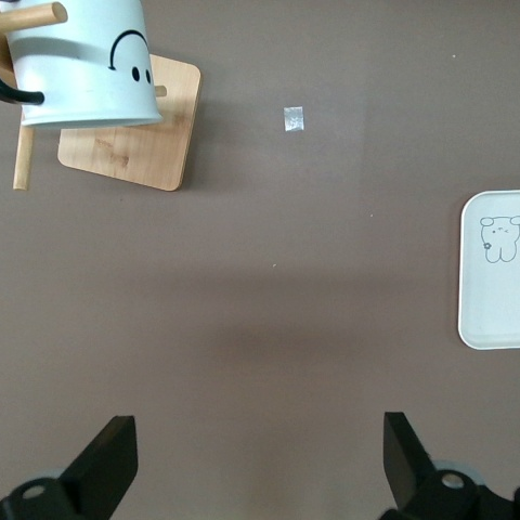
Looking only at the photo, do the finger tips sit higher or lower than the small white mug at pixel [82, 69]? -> lower
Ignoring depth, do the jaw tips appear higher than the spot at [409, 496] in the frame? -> yes
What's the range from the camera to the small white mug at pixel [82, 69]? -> 24.1 centimeters
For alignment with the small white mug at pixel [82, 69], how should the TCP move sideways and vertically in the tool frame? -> 11.0 centimeters to the left / 16.8 centimeters up
